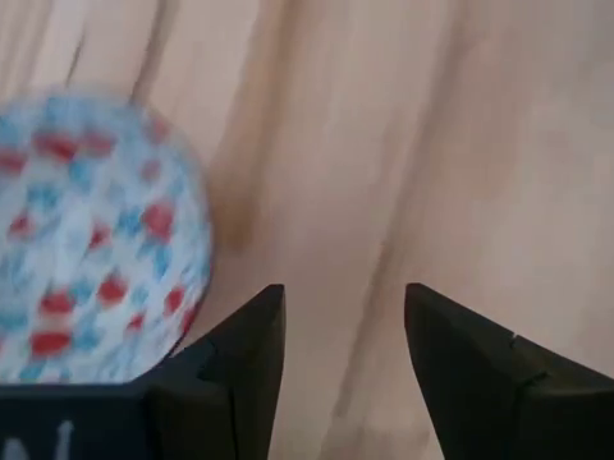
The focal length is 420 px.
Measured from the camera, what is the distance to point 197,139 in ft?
0.70

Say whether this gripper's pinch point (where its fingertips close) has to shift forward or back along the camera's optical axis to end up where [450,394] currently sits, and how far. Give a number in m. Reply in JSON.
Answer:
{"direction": "back", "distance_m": 0.030}

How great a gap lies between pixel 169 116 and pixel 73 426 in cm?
20.3

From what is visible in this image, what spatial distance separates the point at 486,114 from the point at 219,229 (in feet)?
0.47

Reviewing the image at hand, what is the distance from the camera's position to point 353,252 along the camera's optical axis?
202mm

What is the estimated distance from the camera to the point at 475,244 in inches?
7.72

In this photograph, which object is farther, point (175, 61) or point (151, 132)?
point (175, 61)

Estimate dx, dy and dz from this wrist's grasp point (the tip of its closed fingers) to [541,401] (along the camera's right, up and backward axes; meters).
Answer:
(0.020, -0.003, 0.055)

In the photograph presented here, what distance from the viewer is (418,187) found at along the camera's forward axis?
0.657 ft

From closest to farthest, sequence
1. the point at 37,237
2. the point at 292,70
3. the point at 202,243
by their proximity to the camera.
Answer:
the point at 202,243, the point at 37,237, the point at 292,70

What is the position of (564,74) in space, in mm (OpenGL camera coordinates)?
(123, 74, -196)

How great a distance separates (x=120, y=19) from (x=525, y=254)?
23.9 centimetres

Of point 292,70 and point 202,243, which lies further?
point 292,70

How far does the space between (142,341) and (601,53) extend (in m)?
0.25

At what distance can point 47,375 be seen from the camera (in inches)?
6.56

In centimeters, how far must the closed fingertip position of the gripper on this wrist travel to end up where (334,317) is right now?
9.5

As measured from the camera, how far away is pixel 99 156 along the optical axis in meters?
0.17

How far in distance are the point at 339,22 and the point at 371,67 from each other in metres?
0.03

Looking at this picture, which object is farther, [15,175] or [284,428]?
[284,428]

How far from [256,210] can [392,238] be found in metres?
0.07

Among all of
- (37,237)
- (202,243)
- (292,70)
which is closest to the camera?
(202,243)

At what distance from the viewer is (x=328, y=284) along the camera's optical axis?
0.20 metres

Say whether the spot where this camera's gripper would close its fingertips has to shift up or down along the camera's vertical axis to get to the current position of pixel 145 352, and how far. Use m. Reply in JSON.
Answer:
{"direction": "down", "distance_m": 0.029}

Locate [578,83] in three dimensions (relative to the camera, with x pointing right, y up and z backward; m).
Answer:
(0.129, 0.070, -0.195)

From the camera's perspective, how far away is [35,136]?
0.552ft

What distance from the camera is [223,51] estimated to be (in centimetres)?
21.4

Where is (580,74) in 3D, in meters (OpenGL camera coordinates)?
(0.130, 0.074, -0.195)
